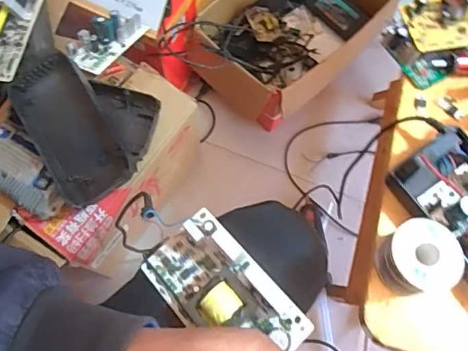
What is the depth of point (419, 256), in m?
0.359
